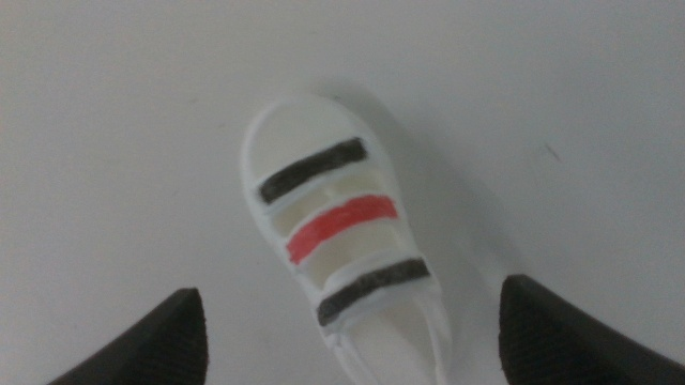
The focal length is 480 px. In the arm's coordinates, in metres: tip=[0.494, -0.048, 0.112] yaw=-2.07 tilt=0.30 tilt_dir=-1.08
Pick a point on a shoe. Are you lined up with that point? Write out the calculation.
Shoe: at (343, 246)
Spot straight below the gripper: (332, 269)
Error right in the picture ≈ 0.005 m
Error up in the picture ≈ 0.007 m
Picture right, in the arm's axes = (cos(yaw), sin(yaw)) = (cos(-2.07), sin(-2.07)) = (-0.479, -0.878)
Picture up, in the arm's axes = (-sin(yaw), cos(yaw)) = (0.878, -0.479)
Move = error right × picture right + error up × picture up = 0.005 × (-0.479, -0.878) + 0.007 × (0.878, -0.479) = (0.004, -0.008) m
Target = tip + move = (0.494, -0.048) + (0.004, -0.008) = (0.498, -0.056) m
Length of the move = √(0.004² + (-0.008)²) = 0.009 m
Lined up (within 0.02 m)? 0.009 < 0.02, so yes
